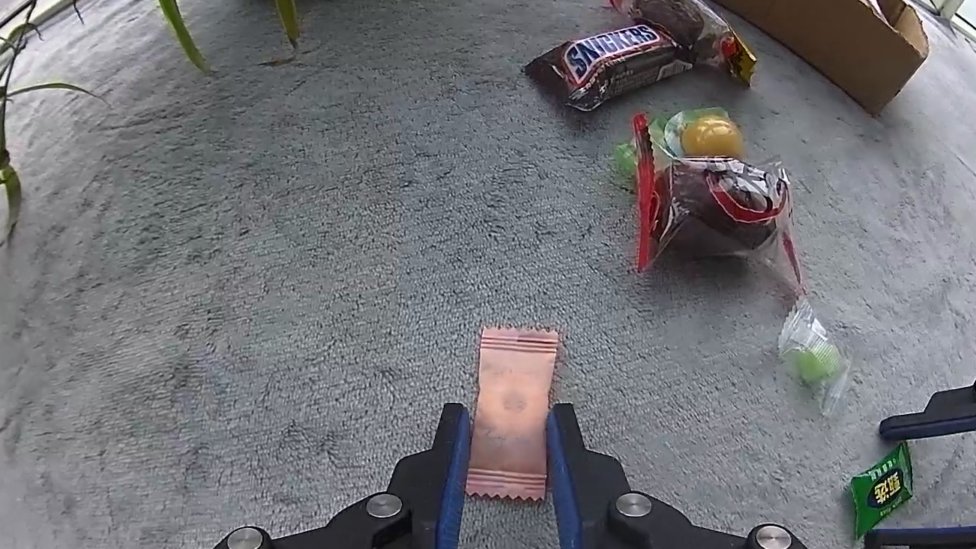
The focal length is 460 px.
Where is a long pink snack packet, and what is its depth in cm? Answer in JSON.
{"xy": [507, 465], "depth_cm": 12.2}
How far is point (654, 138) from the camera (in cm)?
17.1
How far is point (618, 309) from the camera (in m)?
0.146
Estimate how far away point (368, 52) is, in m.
0.186
